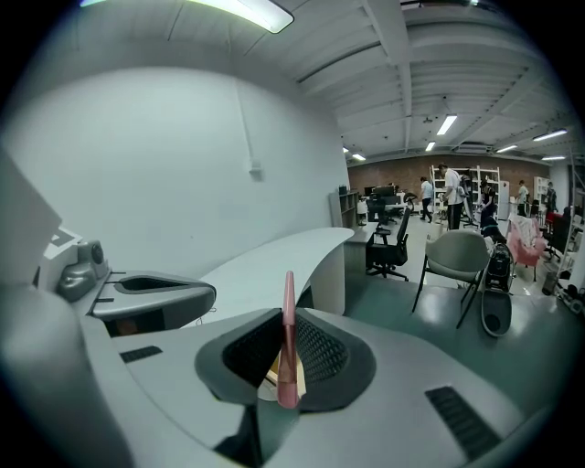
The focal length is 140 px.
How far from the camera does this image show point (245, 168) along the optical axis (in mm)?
880

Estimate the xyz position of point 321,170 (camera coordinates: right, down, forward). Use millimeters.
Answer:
(396, -869, 1562)

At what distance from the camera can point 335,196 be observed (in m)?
1.61

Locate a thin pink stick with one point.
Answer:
[288,315]

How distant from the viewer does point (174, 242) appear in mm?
615

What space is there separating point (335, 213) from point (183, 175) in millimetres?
1602

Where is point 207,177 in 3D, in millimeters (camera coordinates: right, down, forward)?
(-482, -379, 714)

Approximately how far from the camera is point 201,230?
72.0 centimetres

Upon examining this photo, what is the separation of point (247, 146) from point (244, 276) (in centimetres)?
89.1

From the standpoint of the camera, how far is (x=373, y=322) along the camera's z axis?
0.97 metres

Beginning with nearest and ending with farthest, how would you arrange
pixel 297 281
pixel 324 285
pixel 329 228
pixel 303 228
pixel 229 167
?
pixel 297 281 → pixel 229 167 → pixel 324 285 → pixel 329 228 → pixel 303 228

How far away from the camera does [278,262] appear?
2.270ft

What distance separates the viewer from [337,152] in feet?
6.21

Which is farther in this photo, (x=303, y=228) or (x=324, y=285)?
(x=303, y=228)

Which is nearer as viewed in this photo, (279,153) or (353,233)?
(353,233)

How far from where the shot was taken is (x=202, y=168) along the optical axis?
68.1 centimetres

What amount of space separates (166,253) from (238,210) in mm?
498

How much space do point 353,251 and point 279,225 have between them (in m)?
1.05
